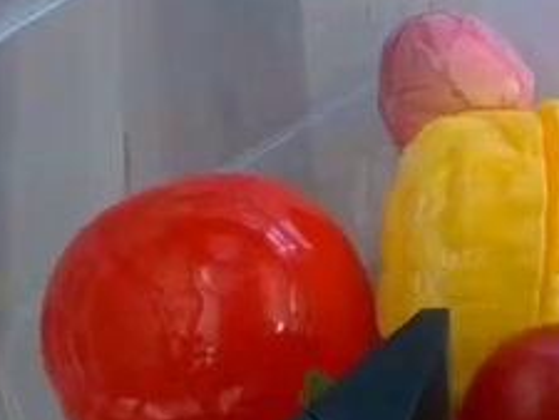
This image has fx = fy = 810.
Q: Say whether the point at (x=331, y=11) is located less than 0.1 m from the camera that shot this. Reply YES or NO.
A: NO
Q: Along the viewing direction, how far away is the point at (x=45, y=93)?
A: It's 0.207 m away.
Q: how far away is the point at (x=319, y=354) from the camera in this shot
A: Looks like 0.127 m.
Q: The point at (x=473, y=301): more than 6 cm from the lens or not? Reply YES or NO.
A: YES
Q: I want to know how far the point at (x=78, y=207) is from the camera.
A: It's about 0.196 m away.
